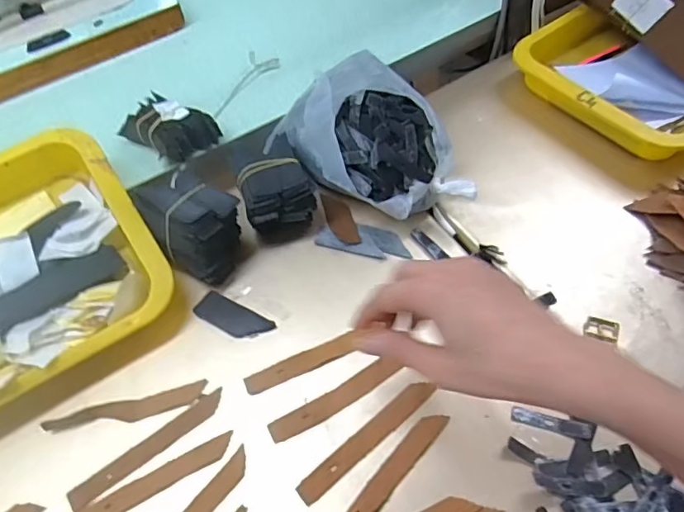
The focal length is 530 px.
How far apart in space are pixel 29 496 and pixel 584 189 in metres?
0.52

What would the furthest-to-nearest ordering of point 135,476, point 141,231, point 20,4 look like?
point 20,4
point 141,231
point 135,476

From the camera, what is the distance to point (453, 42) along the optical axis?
59.1 cm

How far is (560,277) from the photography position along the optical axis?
435mm

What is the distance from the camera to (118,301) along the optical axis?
0.41m

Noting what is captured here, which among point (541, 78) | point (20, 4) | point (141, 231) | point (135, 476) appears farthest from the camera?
point (20, 4)

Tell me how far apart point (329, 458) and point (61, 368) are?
21.1cm

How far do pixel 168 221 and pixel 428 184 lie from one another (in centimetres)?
22.0

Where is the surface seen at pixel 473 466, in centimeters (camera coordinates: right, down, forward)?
(9.2, 14.8, 37.1)

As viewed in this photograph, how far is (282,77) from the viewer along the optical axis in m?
0.56

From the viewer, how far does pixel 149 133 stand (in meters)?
0.49

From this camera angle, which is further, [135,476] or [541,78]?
[541,78]

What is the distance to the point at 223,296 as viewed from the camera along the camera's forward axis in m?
0.46

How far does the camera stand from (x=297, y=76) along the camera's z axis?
1.823ft

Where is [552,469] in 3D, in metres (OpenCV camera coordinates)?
(0.146, 0.148, 0.367)

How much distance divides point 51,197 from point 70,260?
77 mm

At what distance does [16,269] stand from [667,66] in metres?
0.64

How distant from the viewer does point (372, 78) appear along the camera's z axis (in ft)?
1.52

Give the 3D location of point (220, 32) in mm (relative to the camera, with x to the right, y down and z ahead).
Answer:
(-139, -256, 606)

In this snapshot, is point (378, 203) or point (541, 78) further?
point (541, 78)

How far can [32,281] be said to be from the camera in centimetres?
43.6

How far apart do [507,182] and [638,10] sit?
0.758 feet

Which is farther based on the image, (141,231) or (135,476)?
(141,231)
